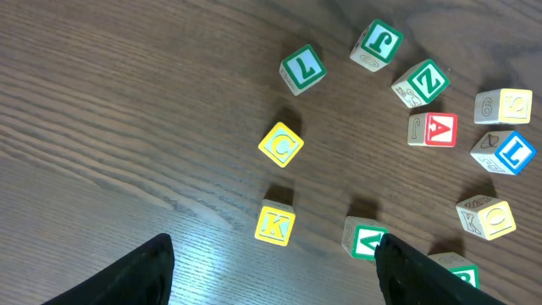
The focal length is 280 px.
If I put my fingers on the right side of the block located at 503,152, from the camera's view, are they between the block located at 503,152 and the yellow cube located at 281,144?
no
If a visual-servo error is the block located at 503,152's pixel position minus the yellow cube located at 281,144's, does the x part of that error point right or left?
right
